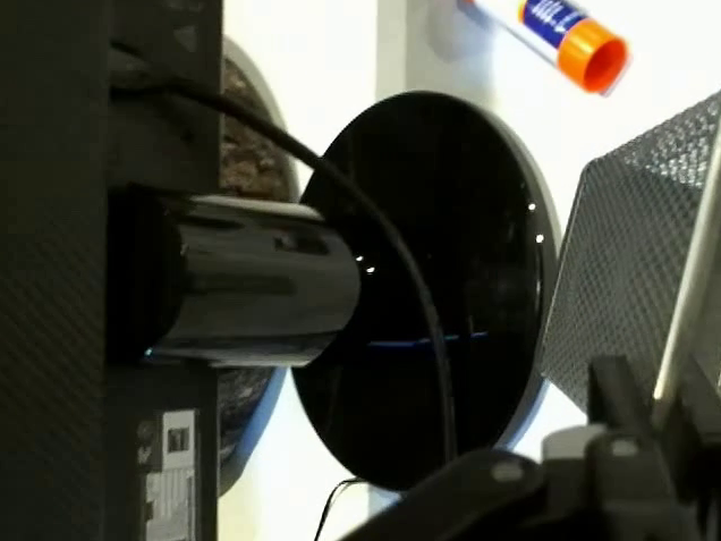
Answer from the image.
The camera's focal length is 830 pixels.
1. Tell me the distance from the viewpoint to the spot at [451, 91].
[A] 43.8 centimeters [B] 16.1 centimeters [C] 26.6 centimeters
A
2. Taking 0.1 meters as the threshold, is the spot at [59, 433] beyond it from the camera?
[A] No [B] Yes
B
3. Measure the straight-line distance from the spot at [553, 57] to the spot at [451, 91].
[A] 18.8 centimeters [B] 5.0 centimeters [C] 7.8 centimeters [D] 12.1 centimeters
C
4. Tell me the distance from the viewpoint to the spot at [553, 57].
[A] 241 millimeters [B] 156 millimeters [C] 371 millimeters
C
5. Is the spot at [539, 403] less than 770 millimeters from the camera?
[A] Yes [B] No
A
